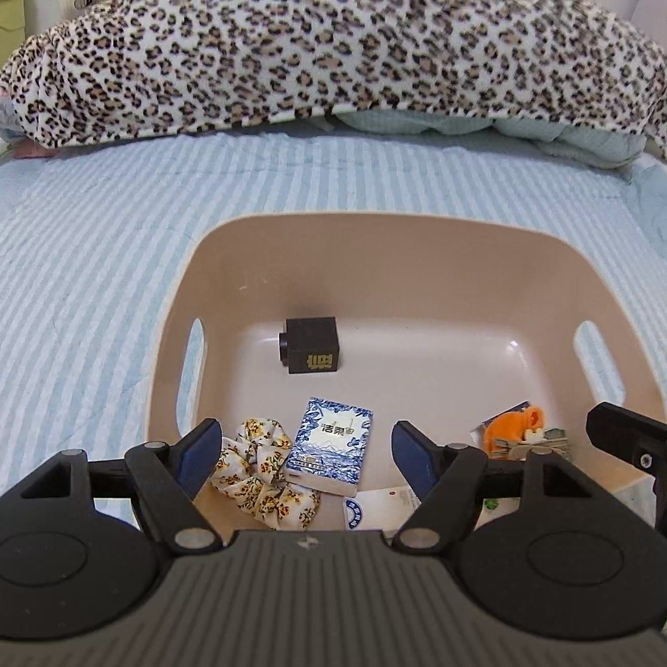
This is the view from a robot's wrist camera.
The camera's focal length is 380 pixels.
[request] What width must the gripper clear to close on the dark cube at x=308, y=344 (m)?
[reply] 0.05
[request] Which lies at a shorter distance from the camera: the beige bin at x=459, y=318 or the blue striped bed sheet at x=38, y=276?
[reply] beige bin
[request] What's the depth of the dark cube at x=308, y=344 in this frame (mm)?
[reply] 289
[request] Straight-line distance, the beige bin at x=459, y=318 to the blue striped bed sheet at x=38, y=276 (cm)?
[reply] 46
